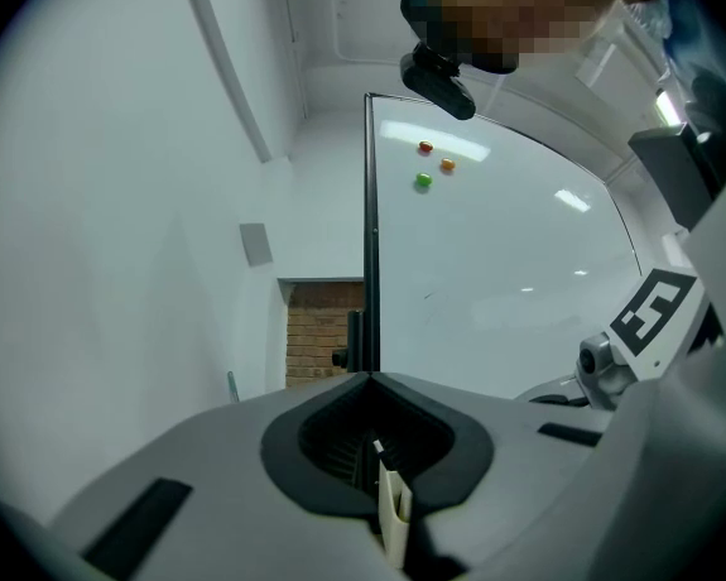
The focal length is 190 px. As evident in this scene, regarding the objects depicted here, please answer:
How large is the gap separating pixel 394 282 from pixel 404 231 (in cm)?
7.9

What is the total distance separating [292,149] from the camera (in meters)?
1.189

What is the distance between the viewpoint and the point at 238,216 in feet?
2.627

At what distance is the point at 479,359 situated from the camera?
0.740 ft

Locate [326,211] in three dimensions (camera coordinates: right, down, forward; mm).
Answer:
(-219, -467, 1065)

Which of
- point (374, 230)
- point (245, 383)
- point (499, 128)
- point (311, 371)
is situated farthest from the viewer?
point (311, 371)

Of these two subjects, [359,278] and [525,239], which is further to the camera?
[359,278]

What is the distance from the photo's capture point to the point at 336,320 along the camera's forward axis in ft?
3.467

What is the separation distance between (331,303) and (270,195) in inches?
27.44

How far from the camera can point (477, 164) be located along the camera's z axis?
31.5 cm

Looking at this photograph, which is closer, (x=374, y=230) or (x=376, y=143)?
(x=374, y=230)

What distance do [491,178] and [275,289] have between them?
1002 mm

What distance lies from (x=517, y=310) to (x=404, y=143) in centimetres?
36.6

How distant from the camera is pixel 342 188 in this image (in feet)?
3.621

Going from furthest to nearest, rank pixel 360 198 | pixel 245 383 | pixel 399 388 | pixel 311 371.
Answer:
pixel 360 198
pixel 311 371
pixel 245 383
pixel 399 388

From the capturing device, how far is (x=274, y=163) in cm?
96.9

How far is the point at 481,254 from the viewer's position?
262mm

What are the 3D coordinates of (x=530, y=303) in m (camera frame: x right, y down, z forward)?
(0.271, 0.024, 0.248)

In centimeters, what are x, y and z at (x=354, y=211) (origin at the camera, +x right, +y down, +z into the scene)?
(-5.3, -46.5, 106.7)

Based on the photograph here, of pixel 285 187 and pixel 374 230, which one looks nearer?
pixel 374 230

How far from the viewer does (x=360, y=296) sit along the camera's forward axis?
109.0cm

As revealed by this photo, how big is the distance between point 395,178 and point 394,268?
0.163m

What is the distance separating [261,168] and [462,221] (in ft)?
3.940
